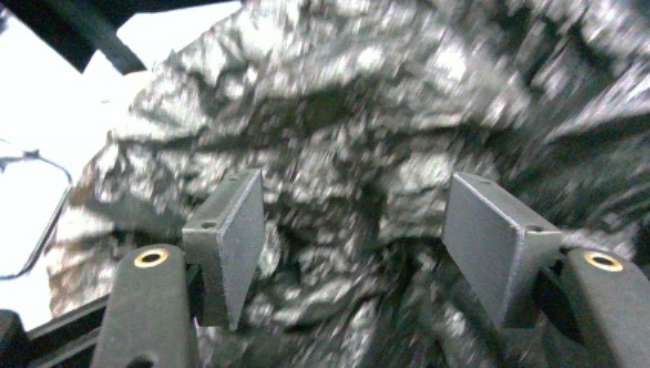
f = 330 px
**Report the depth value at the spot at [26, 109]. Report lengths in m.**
1.560 meters.

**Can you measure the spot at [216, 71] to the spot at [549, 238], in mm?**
169 millimeters.

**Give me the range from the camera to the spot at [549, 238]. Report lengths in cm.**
7.0 centimeters.

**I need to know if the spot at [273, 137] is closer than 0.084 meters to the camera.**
No.

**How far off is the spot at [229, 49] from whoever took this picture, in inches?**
7.2 inches.

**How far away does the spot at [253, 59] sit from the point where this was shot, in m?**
0.183 meters.

